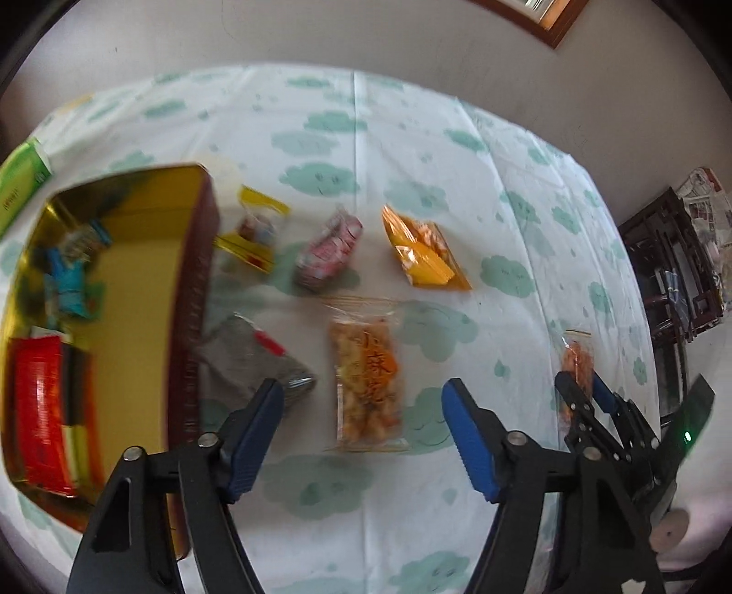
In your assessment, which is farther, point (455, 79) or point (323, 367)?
point (455, 79)

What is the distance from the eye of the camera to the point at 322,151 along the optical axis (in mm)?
241

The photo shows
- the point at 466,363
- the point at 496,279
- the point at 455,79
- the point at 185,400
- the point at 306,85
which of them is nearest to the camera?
the point at 185,400

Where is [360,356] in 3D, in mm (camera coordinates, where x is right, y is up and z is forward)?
(-2, -26, 158)

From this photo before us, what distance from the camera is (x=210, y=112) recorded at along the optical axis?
0.233 meters

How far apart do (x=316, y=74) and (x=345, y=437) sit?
457mm

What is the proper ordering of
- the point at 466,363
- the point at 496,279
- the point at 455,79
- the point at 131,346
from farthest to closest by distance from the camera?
the point at 455,79 → the point at 496,279 → the point at 466,363 → the point at 131,346

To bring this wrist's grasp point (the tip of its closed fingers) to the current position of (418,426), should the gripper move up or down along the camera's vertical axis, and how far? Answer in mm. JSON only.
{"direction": "down", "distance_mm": 43}

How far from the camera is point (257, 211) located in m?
0.179

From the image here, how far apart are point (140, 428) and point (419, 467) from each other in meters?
0.187

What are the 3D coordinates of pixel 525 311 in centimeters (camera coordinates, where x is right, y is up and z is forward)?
(15.0, -0.1, 23.2)

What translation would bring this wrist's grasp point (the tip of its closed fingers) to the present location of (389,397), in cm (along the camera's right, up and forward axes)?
(1.4, -1.4, 2.1)

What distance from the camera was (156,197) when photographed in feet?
0.534

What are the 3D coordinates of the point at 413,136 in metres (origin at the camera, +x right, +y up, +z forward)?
(0.058, 0.207, 0.286)

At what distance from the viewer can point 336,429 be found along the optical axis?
0.162 meters

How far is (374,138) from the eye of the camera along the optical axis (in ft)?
0.873

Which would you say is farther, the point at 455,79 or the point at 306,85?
the point at 455,79

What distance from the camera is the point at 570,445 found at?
0.149 metres

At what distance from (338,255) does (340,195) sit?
0.085 m

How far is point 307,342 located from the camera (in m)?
0.176

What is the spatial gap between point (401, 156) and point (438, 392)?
0.233m

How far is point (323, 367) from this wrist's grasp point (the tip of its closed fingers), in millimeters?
50

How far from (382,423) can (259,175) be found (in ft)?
0.713

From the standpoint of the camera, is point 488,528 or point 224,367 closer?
point 224,367

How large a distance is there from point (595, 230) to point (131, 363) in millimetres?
615

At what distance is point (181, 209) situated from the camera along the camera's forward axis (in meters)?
0.184

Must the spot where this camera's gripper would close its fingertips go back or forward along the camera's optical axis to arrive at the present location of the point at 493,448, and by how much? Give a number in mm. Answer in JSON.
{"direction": "back", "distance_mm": 60}
